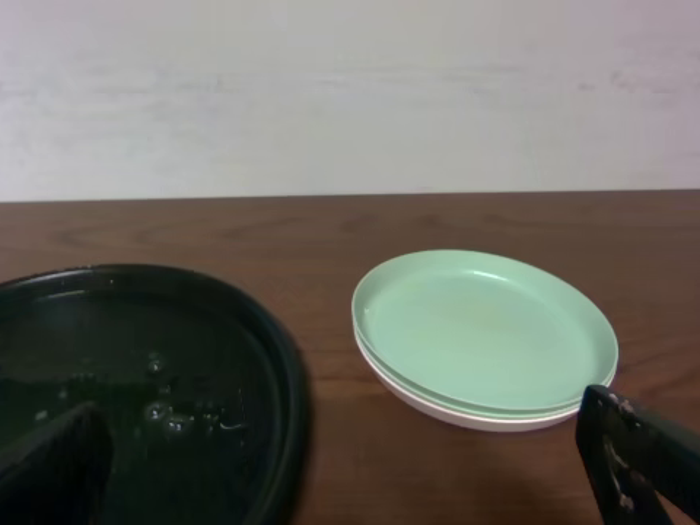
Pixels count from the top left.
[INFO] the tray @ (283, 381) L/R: left
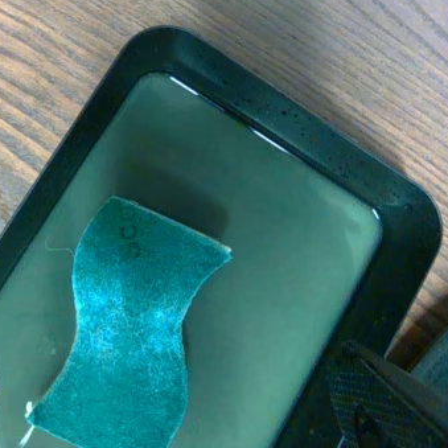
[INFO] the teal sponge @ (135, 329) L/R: left
